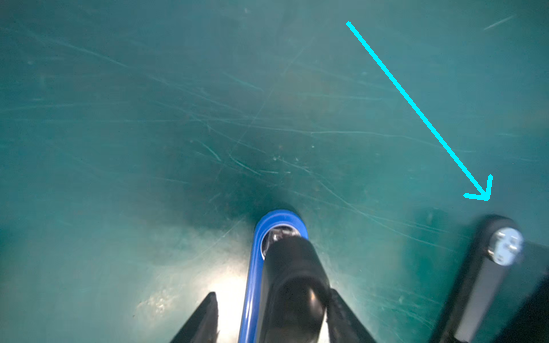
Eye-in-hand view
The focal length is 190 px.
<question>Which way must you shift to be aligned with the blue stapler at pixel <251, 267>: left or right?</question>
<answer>I'd say left.</answer>
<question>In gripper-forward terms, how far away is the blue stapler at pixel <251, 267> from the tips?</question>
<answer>It's 1.2 inches.</answer>
